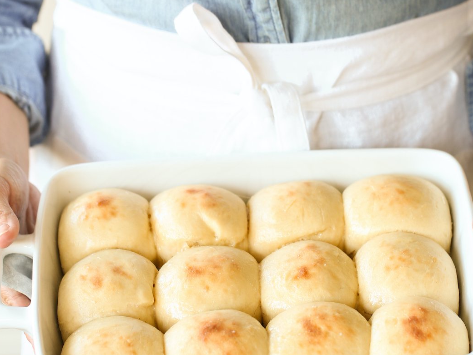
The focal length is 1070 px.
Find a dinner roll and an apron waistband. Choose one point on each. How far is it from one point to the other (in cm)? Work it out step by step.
Dinner roll: at (395, 210), depth ≈ 75.6 cm
Apron waistband: at (289, 64), depth ≈ 80.2 cm
Gap across the image ≈ 13.2 cm
Depth gap = 80.2 − 75.6 = 4.6 cm
Straight-line distance = √(gap across the image² + depth gap²) = √(13.2² + 4.6²) = 14.0 cm
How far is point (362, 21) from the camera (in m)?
0.793
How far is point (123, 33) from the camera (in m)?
0.810
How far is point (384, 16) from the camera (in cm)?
79.7
